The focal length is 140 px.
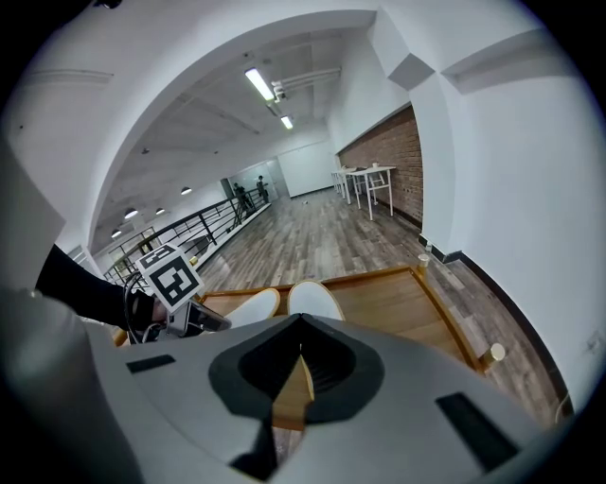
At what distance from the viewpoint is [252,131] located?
14.482 feet

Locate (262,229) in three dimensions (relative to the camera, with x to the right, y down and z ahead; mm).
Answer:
(-944, -420, 3472)

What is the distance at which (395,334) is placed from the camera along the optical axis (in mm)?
192

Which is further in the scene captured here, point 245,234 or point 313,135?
point 313,135

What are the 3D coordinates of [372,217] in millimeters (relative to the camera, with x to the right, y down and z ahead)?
(1163, -460, 2167)

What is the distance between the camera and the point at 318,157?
4976 mm

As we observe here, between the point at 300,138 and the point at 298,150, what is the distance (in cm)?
49.8

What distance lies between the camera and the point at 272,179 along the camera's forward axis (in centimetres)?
526.7

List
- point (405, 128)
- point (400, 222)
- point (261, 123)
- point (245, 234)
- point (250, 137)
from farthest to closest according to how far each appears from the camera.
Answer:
point (250, 137), point (261, 123), point (245, 234), point (400, 222), point (405, 128)

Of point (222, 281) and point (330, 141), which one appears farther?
point (330, 141)

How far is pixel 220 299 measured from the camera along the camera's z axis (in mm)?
409

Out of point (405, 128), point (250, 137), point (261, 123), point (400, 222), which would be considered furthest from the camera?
point (250, 137)

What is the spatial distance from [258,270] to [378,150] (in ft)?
8.916

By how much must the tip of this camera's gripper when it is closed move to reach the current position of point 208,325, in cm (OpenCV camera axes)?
(-14.9, 8.2, 9.4)

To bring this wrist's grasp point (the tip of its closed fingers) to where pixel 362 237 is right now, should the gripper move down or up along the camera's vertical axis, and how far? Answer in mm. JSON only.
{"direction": "up", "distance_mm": 162}

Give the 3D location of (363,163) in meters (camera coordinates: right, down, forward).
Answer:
(1.417, -1.900, 2.858)

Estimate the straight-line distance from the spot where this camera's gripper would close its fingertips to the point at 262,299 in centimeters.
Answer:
26.0

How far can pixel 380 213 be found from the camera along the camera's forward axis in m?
2.256

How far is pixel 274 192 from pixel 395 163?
4.586 meters

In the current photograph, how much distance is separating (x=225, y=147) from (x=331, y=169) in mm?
4236

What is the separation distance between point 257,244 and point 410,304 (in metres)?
2.685

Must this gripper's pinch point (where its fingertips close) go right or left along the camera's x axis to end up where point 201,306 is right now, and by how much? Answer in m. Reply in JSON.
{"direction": "left", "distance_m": 0.155}

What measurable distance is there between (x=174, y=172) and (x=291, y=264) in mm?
6685

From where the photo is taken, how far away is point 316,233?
230.2cm

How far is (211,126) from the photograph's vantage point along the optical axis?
310.5 cm

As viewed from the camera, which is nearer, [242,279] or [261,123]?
[242,279]

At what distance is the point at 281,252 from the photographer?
2060mm
